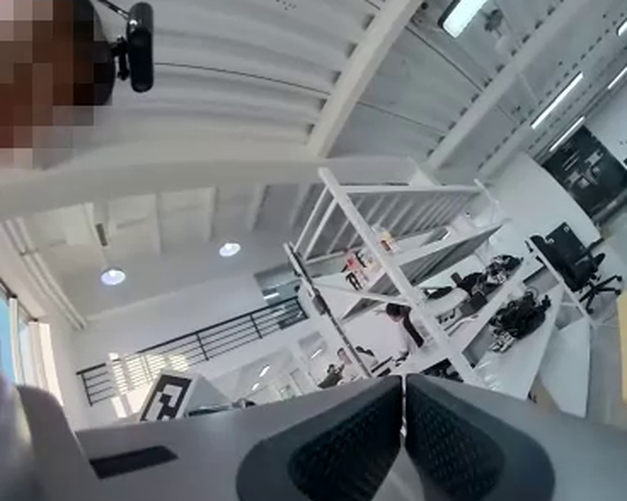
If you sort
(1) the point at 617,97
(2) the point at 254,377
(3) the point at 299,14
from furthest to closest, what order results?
1. (2) the point at 254,377
2. (1) the point at 617,97
3. (3) the point at 299,14

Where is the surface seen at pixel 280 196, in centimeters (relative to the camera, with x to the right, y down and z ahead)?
(-79.6, -123.7, 618.1)

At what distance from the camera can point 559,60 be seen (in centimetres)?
204.0

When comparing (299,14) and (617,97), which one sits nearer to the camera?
(299,14)

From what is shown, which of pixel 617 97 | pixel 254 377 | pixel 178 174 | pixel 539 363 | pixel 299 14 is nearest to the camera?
pixel 539 363

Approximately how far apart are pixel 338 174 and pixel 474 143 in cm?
255.2

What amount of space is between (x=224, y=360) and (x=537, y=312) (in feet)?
20.021

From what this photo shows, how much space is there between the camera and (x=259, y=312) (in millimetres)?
6814

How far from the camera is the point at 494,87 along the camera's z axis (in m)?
2.274

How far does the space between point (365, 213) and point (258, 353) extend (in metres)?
5.603

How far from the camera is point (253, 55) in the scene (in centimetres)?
147.4

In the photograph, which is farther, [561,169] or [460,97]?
[561,169]

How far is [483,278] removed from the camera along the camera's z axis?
1.541m

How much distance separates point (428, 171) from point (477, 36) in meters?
1.760

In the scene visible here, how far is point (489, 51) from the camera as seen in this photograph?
6.142 feet

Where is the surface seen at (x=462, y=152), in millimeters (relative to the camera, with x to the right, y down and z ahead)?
(2227, -1569, 3378)

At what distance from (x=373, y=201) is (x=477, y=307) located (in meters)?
0.821

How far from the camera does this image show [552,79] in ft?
7.839

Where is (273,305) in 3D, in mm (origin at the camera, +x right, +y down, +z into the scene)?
(-1078, 1445, 7024)

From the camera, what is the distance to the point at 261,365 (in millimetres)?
6016

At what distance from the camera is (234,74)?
1.546m

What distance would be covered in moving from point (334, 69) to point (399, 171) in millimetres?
1522

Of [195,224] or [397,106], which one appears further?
[195,224]
